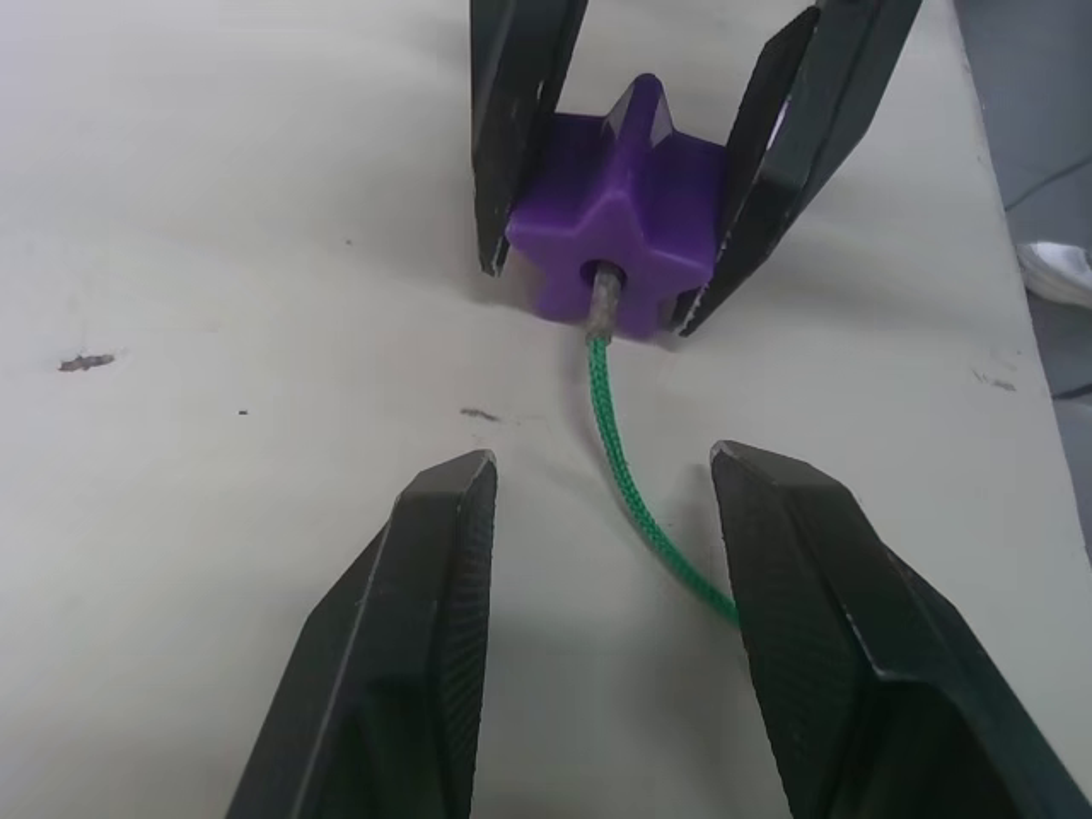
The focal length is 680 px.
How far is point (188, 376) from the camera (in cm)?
10.4
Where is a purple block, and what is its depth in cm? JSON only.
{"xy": [623, 191], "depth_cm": 9.1}
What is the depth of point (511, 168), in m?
0.10
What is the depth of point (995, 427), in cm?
11.9
